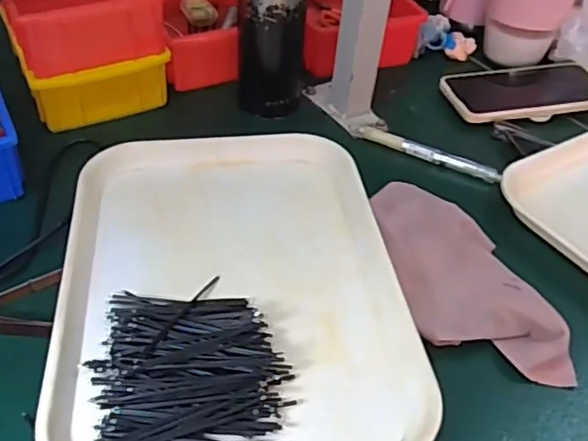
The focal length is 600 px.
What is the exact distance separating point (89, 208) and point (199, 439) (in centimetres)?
21.0

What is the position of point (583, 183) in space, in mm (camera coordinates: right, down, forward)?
(240, -31, 514)

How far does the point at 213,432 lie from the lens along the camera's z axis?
33.6cm

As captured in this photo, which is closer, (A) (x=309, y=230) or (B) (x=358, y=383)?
(B) (x=358, y=383)

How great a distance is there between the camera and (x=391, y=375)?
1.238 feet

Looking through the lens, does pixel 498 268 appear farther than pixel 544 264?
No

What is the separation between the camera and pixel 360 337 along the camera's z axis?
39.8cm

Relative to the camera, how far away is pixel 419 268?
1.449 ft

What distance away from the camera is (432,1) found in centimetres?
79.7

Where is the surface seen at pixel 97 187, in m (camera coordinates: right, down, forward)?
(-0.160, -0.027, 0.473)

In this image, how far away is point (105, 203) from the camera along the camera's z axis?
46.7 cm

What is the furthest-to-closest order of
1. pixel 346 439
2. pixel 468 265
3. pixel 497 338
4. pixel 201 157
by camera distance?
pixel 201 157 → pixel 468 265 → pixel 497 338 → pixel 346 439

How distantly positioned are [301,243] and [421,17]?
33.2 cm

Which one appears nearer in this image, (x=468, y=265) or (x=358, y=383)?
(x=358, y=383)

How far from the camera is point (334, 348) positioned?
0.391 metres

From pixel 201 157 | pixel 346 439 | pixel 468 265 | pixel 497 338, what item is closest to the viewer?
pixel 346 439

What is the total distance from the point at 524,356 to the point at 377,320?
93 mm

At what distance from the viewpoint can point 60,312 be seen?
37.8 centimetres

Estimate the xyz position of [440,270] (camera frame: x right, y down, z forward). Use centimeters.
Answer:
(10.5, 3.6, 43.9)

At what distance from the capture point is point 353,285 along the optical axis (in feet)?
1.402

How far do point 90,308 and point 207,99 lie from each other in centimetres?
28.5

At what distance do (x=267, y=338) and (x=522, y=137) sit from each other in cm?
32.8

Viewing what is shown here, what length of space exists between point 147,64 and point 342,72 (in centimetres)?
18.4
